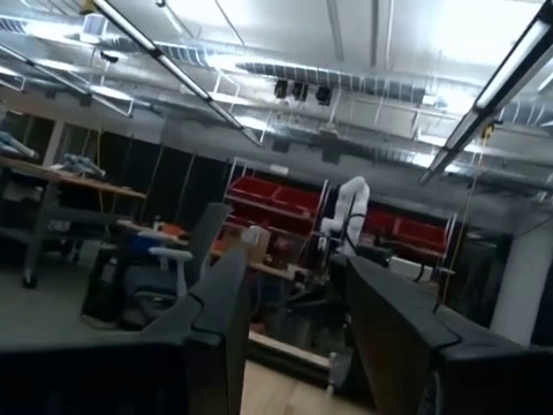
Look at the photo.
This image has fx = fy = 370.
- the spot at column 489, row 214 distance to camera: 452.1 cm
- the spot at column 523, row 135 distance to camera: 390.2 cm
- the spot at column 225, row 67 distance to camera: 405.6 cm
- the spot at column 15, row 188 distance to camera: 372.3 cm
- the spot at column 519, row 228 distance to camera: 444.9 cm
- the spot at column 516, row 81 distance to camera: 217.4 cm
